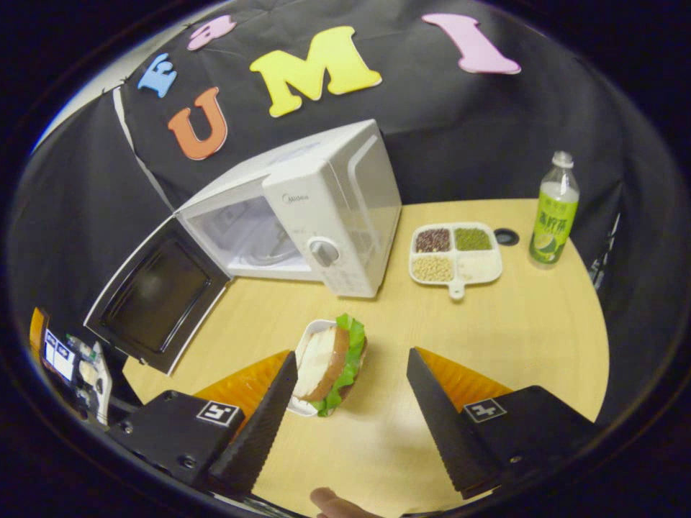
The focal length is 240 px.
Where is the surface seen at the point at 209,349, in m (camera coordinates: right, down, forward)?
(-0.299, 0.224, 0.405)

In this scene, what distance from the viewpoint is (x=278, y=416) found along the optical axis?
87 mm

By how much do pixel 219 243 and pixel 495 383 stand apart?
0.620 meters

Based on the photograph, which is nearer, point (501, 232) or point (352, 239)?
point (352, 239)

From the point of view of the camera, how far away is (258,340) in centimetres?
38.6

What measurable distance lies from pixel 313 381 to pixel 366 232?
232 mm

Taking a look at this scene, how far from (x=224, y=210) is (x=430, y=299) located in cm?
55.3

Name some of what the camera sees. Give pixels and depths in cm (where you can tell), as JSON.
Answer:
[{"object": "door", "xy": [160, 295], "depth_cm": 40.1}, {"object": "green bottle", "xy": [553, 212]}, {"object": "microwave", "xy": [326, 208], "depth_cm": 24.5}, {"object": "small white dish", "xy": [301, 407], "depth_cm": 24.2}]

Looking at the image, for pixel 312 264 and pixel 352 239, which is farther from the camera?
pixel 312 264

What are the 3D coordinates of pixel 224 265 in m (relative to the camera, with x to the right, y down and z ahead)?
(-0.318, 0.019, 0.545)

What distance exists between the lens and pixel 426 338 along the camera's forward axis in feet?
0.941

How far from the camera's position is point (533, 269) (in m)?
0.293

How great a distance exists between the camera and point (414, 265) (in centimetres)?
38.8

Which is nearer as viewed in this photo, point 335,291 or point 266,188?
point 266,188

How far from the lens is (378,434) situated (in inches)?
7.78

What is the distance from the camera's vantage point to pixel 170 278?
0.427 m

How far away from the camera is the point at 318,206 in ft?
0.803

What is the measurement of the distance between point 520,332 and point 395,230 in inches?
13.81
